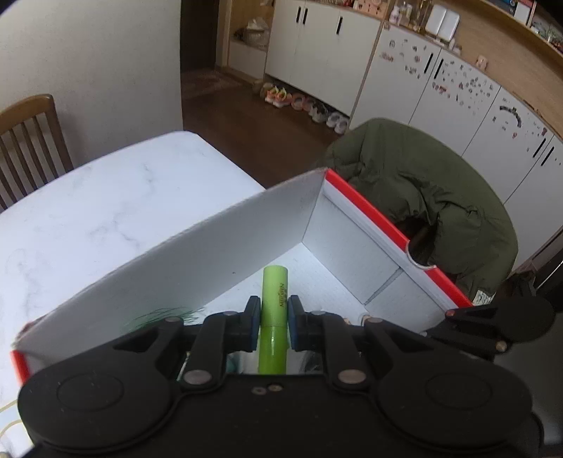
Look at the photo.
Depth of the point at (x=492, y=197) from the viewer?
About 0.408 m from the camera.
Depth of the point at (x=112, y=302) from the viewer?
About 0.144 m from the camera.
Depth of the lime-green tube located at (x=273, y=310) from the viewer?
About 0.144 m from the camera.
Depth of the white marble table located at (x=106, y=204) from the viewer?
About 0.291 m from the camera.
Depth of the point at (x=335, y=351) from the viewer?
About 0.074 m from the camera.
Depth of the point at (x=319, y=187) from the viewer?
About 0.232 m from the camera.
